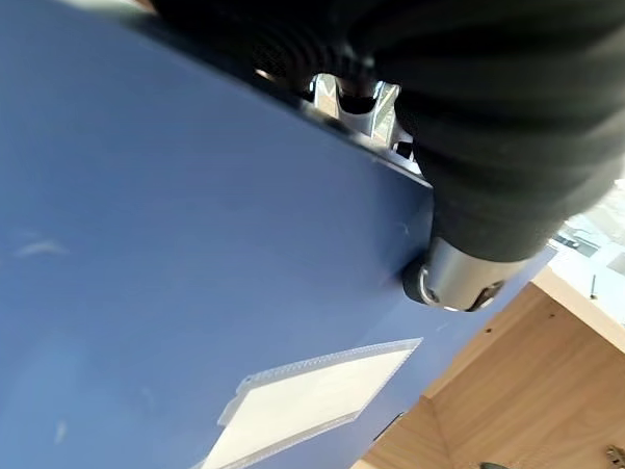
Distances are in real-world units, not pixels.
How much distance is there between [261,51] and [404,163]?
45mm

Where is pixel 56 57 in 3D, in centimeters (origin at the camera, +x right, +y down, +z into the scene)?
(-3.4, -2.3, 4.5)

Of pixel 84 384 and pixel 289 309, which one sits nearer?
pixel 84 384

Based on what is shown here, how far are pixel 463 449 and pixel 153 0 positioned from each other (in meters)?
0.787

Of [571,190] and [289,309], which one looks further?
[289,309]

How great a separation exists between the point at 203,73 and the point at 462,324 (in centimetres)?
18.3

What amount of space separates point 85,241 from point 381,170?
0.217ft

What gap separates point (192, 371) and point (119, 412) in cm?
2.0

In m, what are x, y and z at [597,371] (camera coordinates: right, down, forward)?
(0.448, 0.216, 0.485)

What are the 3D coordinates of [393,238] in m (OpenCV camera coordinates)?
(0.026, 0.001, 0.103)

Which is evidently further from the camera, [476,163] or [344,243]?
[344,243]

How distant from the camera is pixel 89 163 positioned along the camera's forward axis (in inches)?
2.13

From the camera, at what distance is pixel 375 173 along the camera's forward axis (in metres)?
0.085

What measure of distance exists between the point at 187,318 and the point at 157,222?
2.9 centimetres

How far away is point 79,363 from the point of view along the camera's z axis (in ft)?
0.242

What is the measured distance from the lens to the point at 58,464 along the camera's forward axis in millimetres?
89

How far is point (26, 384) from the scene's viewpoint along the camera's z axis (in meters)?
0.070

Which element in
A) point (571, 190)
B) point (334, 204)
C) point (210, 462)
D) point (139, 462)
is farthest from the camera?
point (210, 462)

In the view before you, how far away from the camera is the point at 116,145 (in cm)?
5.4

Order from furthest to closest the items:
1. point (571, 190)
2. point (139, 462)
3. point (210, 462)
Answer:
point (210, 462) → point (139, 462) → point (571, 190)

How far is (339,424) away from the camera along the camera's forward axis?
0.178 meters

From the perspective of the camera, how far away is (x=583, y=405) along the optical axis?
475mm

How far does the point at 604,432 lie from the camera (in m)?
0.434
